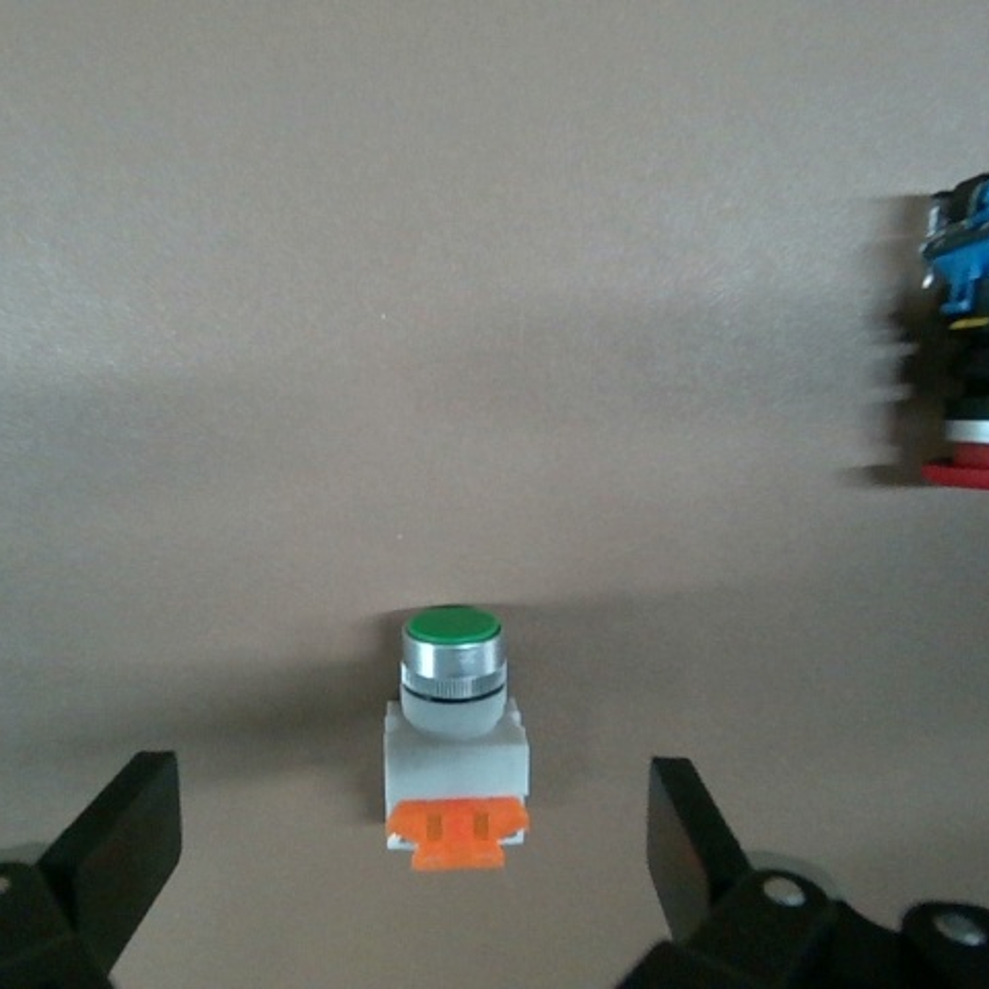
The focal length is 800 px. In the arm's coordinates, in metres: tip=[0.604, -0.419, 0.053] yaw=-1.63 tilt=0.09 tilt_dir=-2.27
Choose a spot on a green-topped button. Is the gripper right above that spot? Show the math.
Green-topped button: at (456, 623)
Going straight down, the gripper lands at: (414, 734)
Error right in the picture ≈ 0.013 m
Error up in the picture ≈ 0.025 m
Picture right, in the arm's axes = (cos(yaw), sin(yaw)) = (cos(-1.63), sin(-1.63)) = (-0.059, -0.998)
Picture up, in the arm's axes = (-sin(yaw), cos(yaw)) = (0.998, -0.059)
Move = error right × picture right + error up × picture up = 0.013 × (-0.059, -0.998) + 0.025 × (0.998, -0.059) = (0.024, -0.014) m
Goal = tip + move = (0.604, -0.419) + (0.024, -0.014) = (0.628, -0.433) m
Distance to move = √(0.024² + (-0.014)²) = 0.028 m
Lined up (within 0.02 m)? 0.028 ≥ 0.02, so no
